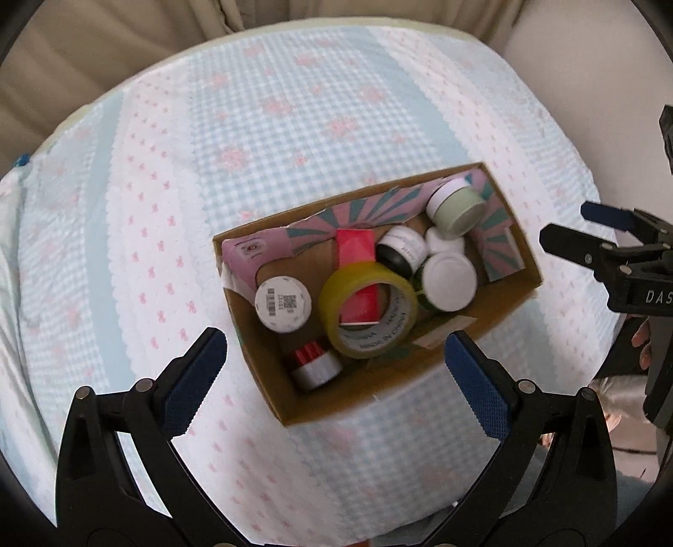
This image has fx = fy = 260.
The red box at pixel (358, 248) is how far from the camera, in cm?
26.1 centimetres
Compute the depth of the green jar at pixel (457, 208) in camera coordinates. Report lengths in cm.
25.9 centimetres
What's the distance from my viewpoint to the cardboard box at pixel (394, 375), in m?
0.195 metres
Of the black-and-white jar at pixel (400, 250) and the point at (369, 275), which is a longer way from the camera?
the black-and-white jar at pixel (400, 250)
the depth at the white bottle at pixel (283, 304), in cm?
19.6 centimetres
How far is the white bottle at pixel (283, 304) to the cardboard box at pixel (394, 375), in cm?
10.7 centimetres
